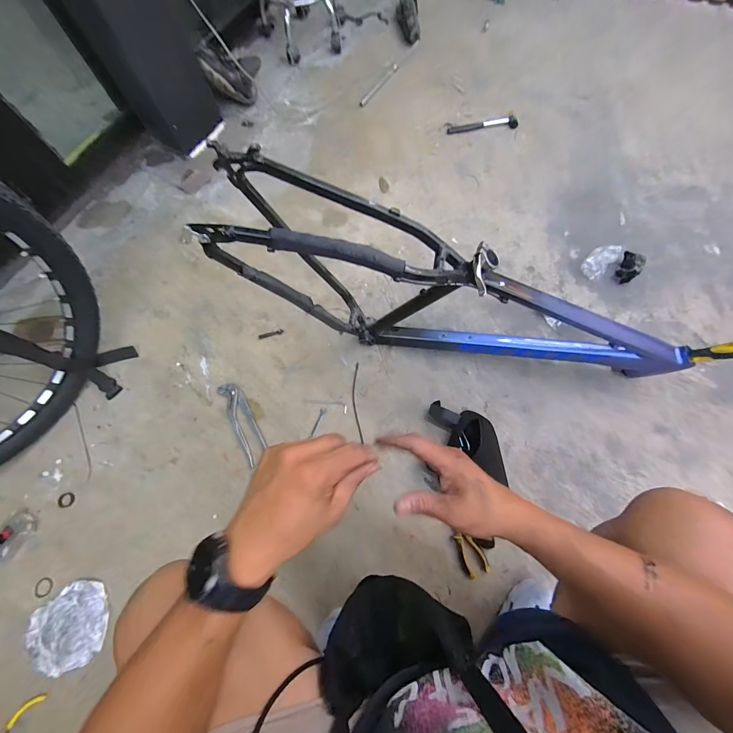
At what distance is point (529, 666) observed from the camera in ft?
1.088

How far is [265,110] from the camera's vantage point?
1254 millimetres

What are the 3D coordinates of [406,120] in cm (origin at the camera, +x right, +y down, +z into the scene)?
(14.6, -90.3, 121.4)

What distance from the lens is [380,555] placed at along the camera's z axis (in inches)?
28.50

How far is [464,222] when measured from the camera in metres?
1.039

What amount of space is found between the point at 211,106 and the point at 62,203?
59.3 centimetres

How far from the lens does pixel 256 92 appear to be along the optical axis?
4.093ft

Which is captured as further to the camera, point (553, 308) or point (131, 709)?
point (553, 308)

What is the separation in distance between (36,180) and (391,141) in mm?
1132

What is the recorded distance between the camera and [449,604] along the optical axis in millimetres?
683

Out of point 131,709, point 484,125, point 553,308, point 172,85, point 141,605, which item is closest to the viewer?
point 131,709

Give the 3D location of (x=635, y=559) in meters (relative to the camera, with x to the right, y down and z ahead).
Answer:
(0.252, 0.181, 0.311)

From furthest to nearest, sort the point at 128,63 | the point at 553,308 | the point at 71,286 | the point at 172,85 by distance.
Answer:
the point at 172,85
the point at 128,63
the point at 71,286
the point at 553,308

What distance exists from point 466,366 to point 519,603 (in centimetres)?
51.6

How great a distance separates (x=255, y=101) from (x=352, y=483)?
1.534 m

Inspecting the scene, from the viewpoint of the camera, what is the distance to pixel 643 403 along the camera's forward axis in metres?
0.828

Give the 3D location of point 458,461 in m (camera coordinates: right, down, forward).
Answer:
(0.097, 0.101, 0.350)

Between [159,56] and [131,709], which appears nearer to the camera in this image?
[131,709]

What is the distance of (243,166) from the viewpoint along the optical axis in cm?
56.0

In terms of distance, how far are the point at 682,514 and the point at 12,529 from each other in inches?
49.02

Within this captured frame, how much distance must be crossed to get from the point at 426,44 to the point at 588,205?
979 mm

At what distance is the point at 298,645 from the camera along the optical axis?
429 millimetres
